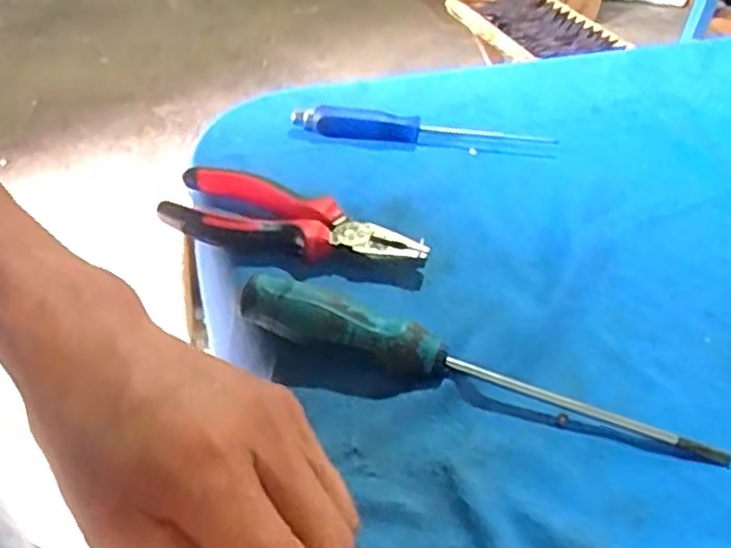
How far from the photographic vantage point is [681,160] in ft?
1.799

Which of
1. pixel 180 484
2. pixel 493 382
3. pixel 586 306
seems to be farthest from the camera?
pixel 586 306

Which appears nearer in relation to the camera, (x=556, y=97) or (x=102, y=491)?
(x=102, y=491)

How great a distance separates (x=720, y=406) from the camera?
0.383 meters

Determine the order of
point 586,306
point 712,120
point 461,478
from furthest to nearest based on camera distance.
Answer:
point 712,120 → point 586,306 → point 461,478

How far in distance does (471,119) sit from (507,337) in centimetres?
22.5

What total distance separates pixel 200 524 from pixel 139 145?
4.950 ft

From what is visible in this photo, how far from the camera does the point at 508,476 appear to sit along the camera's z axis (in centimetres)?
34.2

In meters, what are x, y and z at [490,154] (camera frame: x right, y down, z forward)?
(0.091, -0.087, 0.539)

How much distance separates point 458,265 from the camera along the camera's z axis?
1.469 feet

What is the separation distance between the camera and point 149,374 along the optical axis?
0.815ft

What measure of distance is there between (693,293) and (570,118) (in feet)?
0.660

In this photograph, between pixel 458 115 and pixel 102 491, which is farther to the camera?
pixel 458 115

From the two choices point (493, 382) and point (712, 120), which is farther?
point (712, 120)

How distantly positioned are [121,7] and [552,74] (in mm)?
1775

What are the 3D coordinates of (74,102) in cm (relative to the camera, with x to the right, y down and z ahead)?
(-66.6, -39.3, 172.9)

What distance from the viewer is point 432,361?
0.368 metres

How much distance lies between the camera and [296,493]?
0.775 ft

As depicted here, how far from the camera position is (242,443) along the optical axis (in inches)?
8.98

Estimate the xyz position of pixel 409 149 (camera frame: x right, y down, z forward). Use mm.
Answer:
(32, -90, 536)

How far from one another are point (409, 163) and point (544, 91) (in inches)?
7.05

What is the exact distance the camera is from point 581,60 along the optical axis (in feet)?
2.226

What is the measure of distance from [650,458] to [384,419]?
0.131 meters
